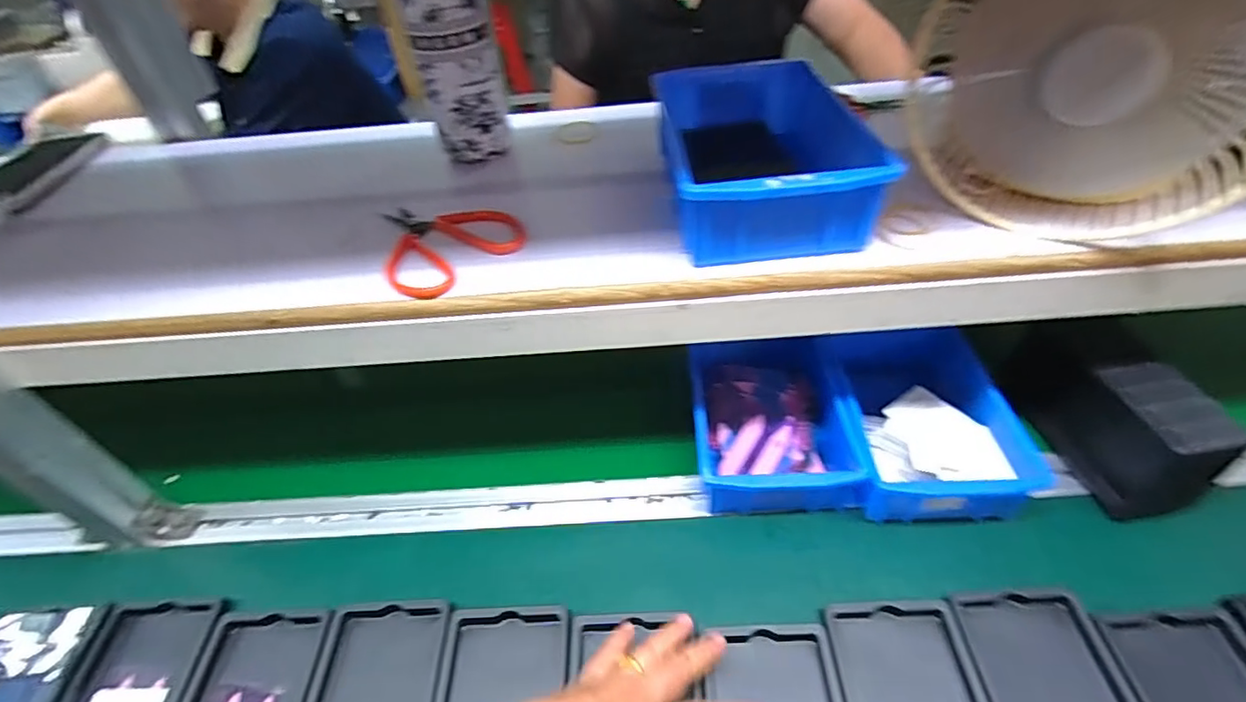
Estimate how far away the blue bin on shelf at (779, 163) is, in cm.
42.6
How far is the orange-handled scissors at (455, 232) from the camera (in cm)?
43.1
